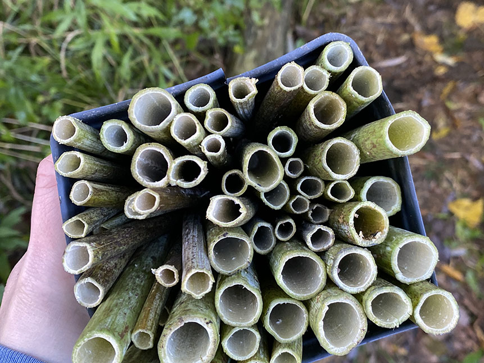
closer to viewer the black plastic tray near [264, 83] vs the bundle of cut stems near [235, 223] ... bundle of cut stems
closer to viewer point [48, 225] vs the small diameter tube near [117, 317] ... small diameter tube near [117, 317]
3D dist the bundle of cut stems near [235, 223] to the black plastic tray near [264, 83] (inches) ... 2.5
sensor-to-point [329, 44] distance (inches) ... 7.9
